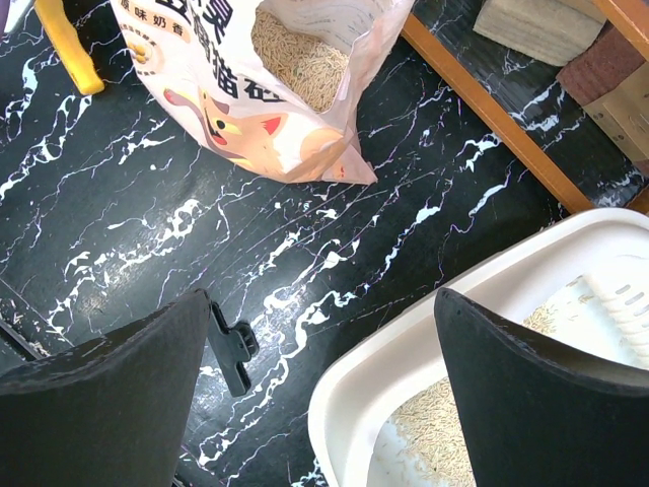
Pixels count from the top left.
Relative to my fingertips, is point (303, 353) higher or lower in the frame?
Lower.
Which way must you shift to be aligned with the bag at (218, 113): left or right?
Left.
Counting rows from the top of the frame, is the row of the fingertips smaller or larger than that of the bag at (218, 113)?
Larger.
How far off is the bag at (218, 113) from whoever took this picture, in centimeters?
Approx. 28.0 centimeters.
